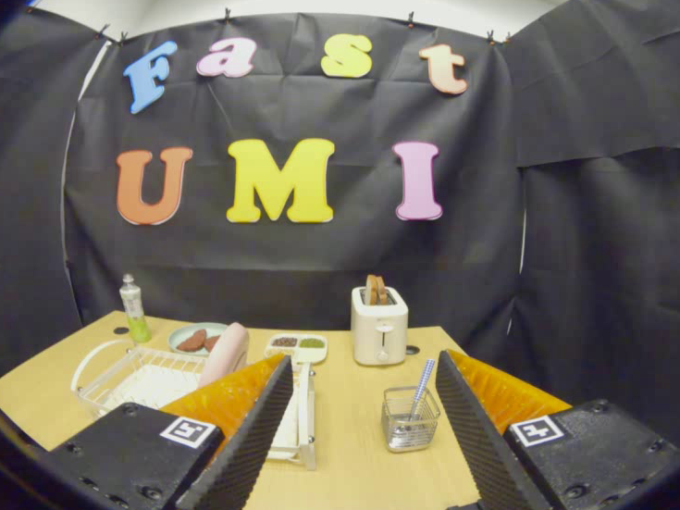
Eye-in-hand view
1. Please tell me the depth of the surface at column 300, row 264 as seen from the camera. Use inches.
36.6
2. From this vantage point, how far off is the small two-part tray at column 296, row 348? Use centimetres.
69.5
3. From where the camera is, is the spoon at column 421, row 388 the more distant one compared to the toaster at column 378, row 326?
no
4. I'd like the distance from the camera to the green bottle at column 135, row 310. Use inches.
25.5
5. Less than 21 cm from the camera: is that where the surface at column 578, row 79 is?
no
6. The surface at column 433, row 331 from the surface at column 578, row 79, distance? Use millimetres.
1008
